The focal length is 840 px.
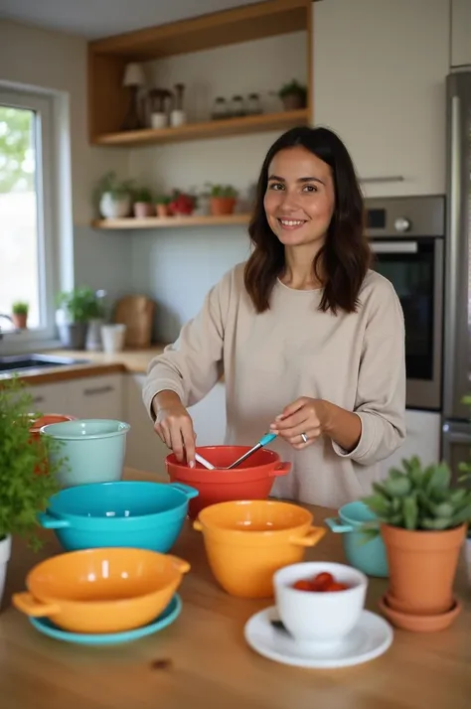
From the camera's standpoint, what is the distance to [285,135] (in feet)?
6.05

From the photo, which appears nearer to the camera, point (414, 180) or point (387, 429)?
point (387, 429)

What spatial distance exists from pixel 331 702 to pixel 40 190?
348cm

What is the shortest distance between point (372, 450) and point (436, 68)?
178 centimetres

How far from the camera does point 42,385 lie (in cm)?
325

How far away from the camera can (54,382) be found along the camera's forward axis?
3.30 m

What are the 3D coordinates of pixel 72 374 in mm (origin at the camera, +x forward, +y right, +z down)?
(3365, -653, 81)

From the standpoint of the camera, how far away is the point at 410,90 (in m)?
2.96

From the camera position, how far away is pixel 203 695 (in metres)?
0.86

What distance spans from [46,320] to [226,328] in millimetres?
2322

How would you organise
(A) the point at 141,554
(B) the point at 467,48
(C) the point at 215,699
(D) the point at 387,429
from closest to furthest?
1. (C) the point at 215,699
2. (A) the point at 141,554
3. (D) the point at 387,429
4. (B) the point at 467,48

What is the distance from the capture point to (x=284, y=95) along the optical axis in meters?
3.46

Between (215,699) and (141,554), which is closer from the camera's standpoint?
(215,699)

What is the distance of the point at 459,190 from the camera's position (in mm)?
2805

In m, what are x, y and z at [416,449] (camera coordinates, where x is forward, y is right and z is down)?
(2.98, 0.64, 0.34)

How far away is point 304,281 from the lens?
1896 mm

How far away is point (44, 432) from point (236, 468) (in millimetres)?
337

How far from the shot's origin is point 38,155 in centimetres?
394

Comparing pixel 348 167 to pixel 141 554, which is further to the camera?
pixel 348 167

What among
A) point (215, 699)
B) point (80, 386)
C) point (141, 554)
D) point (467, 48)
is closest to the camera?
point (215, 699)

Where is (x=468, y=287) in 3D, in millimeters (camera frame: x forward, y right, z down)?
(2818, 780, -224)

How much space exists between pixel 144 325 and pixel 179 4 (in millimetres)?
1475

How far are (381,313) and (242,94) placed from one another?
91.3 inches
